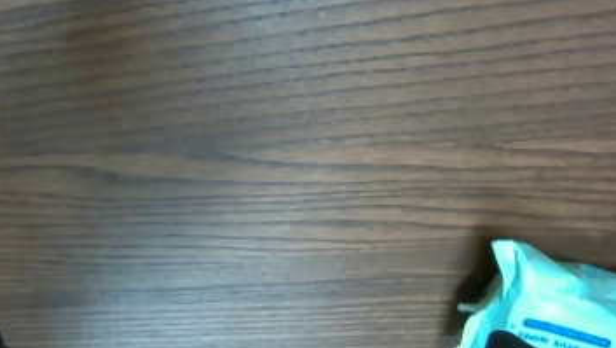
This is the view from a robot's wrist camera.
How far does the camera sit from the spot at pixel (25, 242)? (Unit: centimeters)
26.7

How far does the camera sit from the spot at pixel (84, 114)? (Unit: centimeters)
25.4

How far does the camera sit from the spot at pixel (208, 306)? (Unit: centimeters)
30.0

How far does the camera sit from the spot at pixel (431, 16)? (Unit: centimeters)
27.5

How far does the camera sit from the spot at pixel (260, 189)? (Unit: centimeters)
28.5

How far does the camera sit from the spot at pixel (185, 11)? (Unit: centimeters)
25.0

